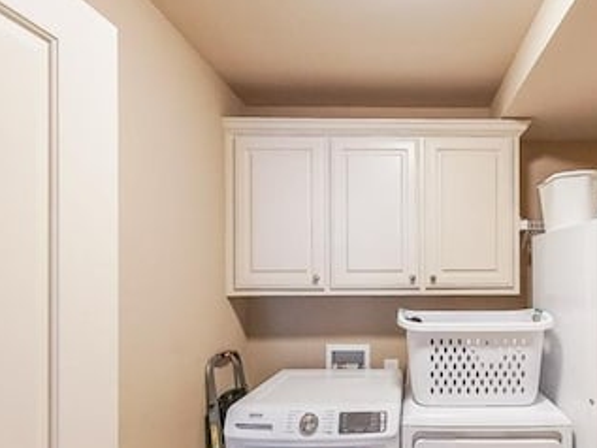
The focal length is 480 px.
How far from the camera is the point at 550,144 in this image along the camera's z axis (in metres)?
2.53

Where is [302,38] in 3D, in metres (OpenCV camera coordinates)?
(0.04, -0.72, 2.03)

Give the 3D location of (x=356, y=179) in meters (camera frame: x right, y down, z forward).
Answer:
(0.31, -0.21, 2.37)

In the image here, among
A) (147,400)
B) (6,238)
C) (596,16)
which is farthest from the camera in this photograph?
(147,400)

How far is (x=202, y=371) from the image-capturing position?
2.13 meters

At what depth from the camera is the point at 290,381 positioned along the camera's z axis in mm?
2260

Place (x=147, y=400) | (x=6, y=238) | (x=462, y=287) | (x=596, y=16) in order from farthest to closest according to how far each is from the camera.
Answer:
(x=462, y=287) > (x=147, y=400) > (x=596, y=16) > (x=6, y=238)

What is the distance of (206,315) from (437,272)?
108cm

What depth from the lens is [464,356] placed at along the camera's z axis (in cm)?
186

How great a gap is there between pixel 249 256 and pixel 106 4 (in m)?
1.18

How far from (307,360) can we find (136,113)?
1.51 meters

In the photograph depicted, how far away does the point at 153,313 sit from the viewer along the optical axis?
5.80ft

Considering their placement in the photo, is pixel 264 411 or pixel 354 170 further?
pixel 354 170

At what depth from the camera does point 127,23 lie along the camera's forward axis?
1730 mm

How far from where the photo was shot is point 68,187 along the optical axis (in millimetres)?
973

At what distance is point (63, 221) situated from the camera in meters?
0.95

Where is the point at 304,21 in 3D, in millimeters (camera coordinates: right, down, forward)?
(49, -734, 1894)

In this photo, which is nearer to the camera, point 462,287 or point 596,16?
point 596,16

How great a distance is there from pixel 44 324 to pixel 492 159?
1.99 metres

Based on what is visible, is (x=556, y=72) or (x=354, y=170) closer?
(x=556, y=72)

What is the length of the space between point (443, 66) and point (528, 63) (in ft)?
1.50

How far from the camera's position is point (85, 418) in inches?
37.9

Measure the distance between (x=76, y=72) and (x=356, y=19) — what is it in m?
1.12
